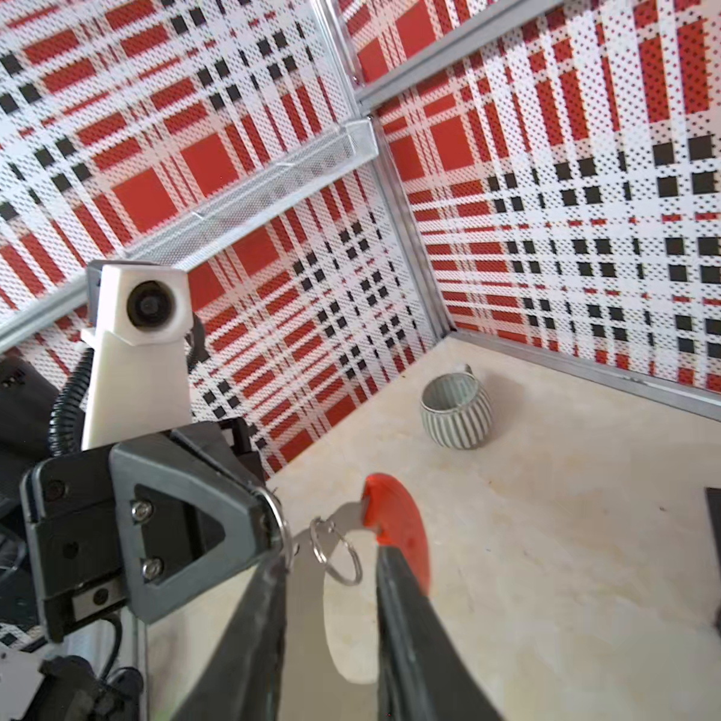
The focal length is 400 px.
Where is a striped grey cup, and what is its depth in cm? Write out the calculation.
Pixel: (457, 431)
Edges: (441, 375), (470, 448)
Span in the image = √((470 − 441)² + (448 − 375)²) = 79 px
Real span ≈ 11.2 cm
Depth = focal length × real span ÷ span in the image = 400 × 11.2 ÷ 79 = 56.7 cm
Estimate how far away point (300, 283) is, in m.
0.768
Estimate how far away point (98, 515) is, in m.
0.165
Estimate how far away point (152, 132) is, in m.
0.609
